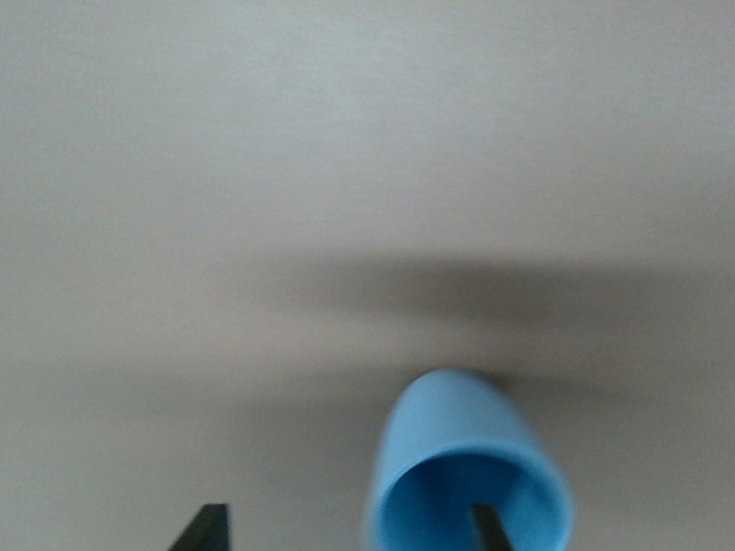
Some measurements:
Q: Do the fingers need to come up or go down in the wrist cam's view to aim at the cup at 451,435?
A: Up
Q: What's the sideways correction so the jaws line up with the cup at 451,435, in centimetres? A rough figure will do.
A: 4 centimetres to the right
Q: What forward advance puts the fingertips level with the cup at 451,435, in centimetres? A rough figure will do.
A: Approx. 5 centimetres
